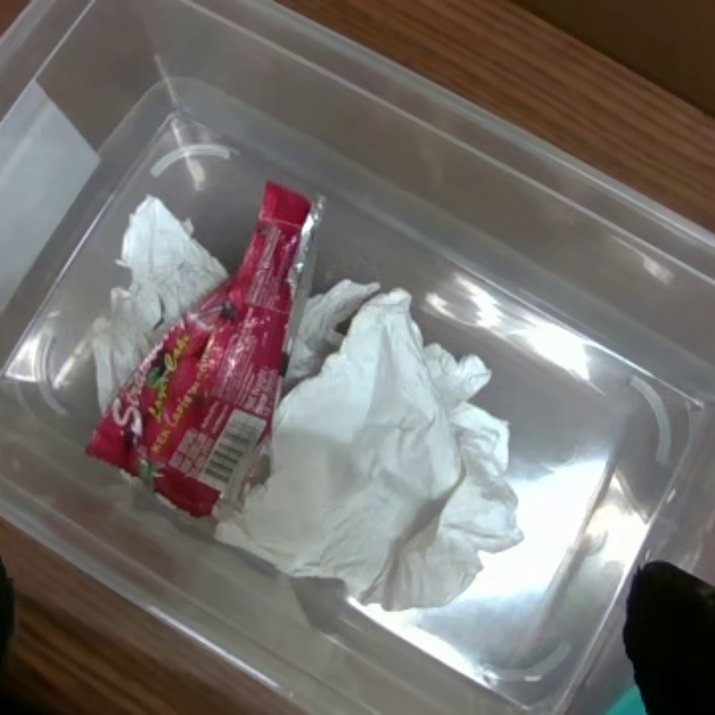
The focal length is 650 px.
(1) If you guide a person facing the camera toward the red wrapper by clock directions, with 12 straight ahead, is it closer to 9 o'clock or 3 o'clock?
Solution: 3 o'clock
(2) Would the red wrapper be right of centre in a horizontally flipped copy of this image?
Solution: yes
